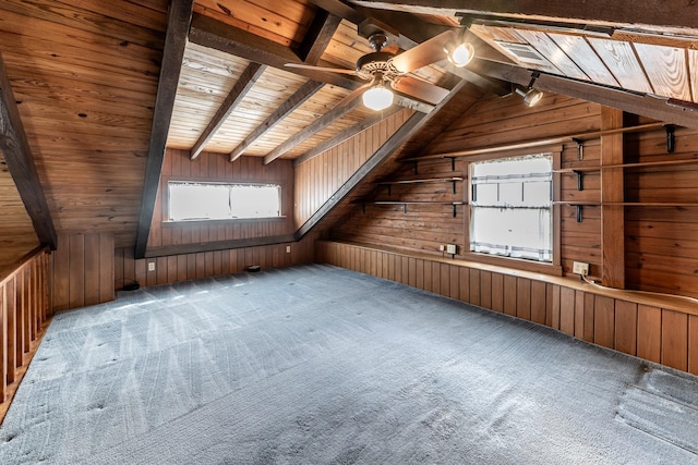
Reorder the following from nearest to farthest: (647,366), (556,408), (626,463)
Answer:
(626,463) → (556,408) → (647,366)

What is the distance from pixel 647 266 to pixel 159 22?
14.4ft

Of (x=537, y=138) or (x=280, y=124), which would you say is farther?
(x=280, y=124)

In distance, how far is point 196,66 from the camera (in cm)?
262

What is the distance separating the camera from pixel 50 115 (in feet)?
7.77

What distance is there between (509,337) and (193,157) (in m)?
4.93

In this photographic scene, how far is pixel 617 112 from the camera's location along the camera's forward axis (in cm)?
289

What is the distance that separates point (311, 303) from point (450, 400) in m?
2.30

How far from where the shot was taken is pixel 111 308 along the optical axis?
3.87 metres

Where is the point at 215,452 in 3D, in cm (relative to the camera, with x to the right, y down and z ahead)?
(-72, 118, 166)

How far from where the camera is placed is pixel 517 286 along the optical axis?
3.50 m

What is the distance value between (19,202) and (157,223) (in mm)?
1652

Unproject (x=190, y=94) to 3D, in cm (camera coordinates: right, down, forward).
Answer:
(-158, -138, 308)

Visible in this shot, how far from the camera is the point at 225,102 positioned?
327 cm

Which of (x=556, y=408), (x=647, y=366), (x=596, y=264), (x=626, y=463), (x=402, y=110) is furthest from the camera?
(x=402, y=110)

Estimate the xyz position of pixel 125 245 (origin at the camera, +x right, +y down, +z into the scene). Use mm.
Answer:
(-3313, 194, 4598)

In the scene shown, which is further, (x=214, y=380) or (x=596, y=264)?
(x=596, y=264)

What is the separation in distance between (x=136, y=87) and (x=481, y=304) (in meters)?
4.10

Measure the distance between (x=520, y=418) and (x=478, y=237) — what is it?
8.84ft

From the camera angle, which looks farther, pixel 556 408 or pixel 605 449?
pixel 556 408

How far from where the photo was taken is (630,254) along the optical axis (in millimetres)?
2967

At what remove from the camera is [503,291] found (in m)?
3.63

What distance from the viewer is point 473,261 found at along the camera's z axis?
13.9 ft
